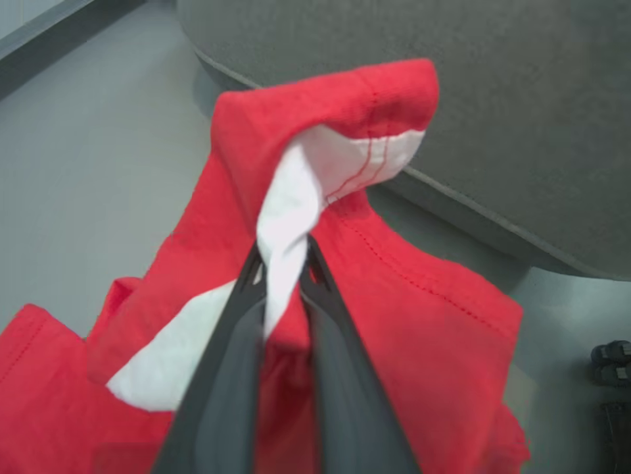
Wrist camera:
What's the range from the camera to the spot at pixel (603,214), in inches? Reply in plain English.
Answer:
The camera is 10.5 in from the spot at pixel (603,214).
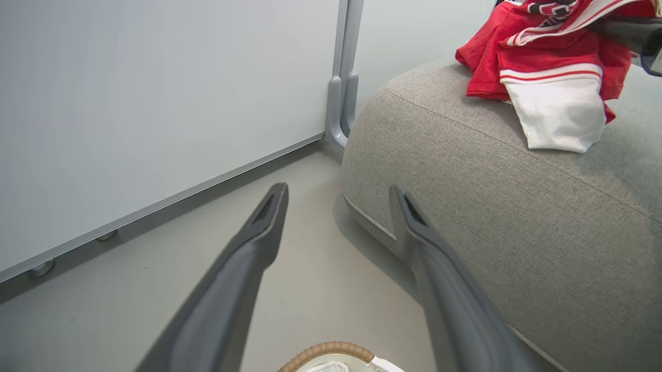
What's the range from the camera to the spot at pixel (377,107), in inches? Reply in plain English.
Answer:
The camera is 15.4 in from the spot at pixel (377,107).
